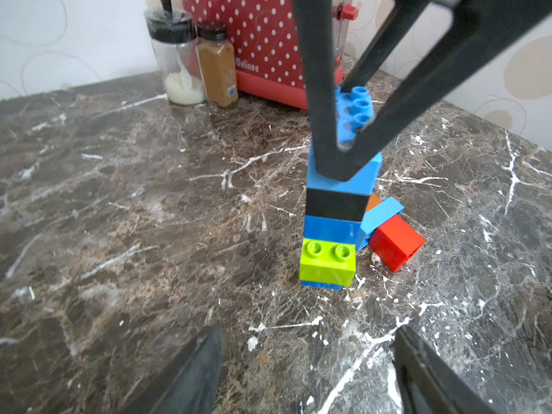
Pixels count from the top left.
Q: I'd like the distance from the camera to the lime green brick at (x=327, y=263).
A. 37 millimeters B. 131 millimeters C. 69 millimeters D. 19 millimeters
A: B
Q: The gripper needs to line up with the lime green brick at (x=327, y=263); what side-to-side move does that take? [mm]
A: right 13 millimeters
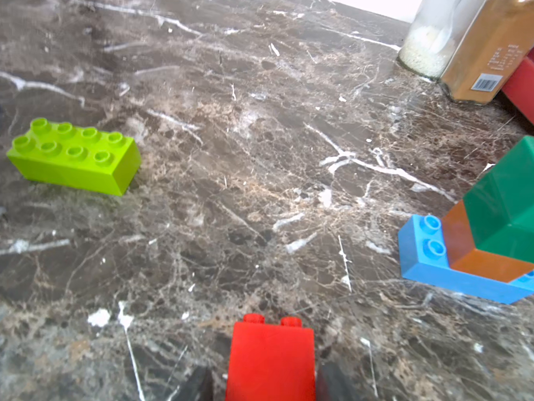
Q: I'd like the distance from the camera to the blue cube at (x=423, y=256).
A. 146 millimeters B. 216 millimeters C. 474 millimeters D. 320 millimeters
A: A
Q: The gripper needs to line up with the lime green oblong brick at (x=66, y=154); what side-to-side move does that take?
A. left 118 millimeters B. right 118 millimeters
A: A
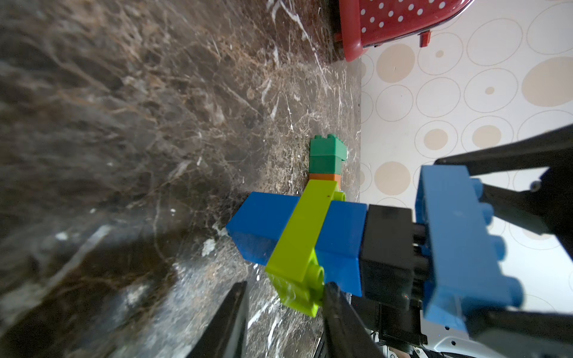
Q: I'd like the distance from the camera to the lime green plastic brick at (x=295, y=272).
A. 42 millimeters B. 88 millimeters
A: B
Q: The gripper needs to line up with the lime green plastic brick at (x=295, y=272); what side-to-side move does that take? [mm]
A: right 5 millimeters
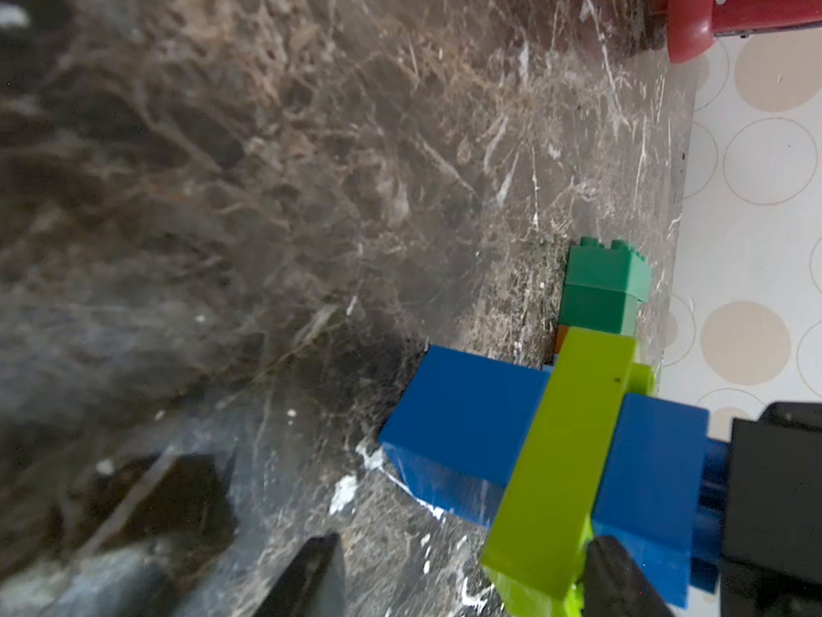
Q: I'd like the distance from the camera to the blue brick at (x=459, y=426).
A. 82 millimeters B. 130 millimeters
A: B
